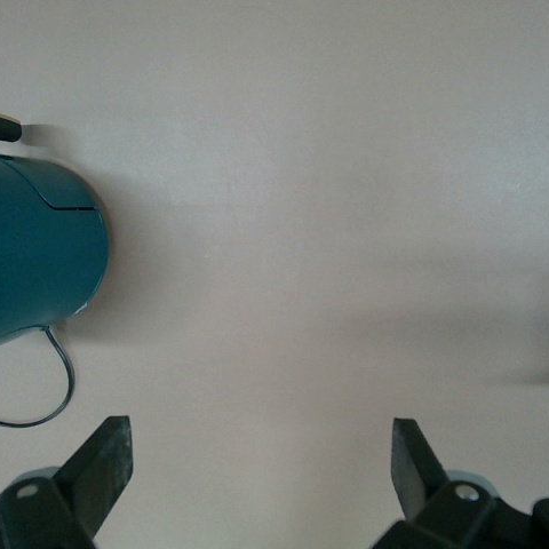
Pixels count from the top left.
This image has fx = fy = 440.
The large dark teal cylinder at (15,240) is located 14.9 inches from the end effector's fingertips.
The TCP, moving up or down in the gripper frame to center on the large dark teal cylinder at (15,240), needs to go 3.0 inches up.
